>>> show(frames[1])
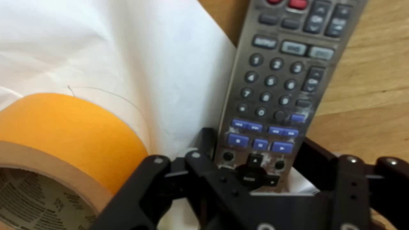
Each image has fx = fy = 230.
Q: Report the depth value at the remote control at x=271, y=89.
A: ~12.2 cm
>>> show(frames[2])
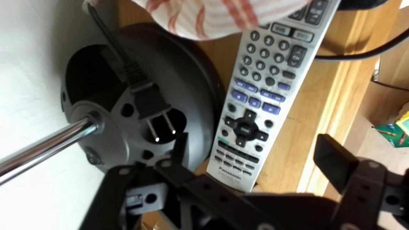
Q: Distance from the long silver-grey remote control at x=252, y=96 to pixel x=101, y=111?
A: ~12.7 cm
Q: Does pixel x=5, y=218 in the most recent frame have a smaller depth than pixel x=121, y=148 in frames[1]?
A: No
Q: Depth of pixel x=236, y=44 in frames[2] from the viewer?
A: ~21.3 cm
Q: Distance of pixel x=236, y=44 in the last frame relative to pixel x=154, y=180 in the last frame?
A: ~14.9 cm
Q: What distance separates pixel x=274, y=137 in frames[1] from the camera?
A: ~13.4 cm
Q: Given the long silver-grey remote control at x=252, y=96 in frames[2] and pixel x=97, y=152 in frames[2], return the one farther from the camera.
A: Pixel x=97, y=152 in frames[2]
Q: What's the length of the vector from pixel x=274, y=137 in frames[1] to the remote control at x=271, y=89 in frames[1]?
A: ~3.0 cm
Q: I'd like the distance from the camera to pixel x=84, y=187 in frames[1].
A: ~13.1 cm
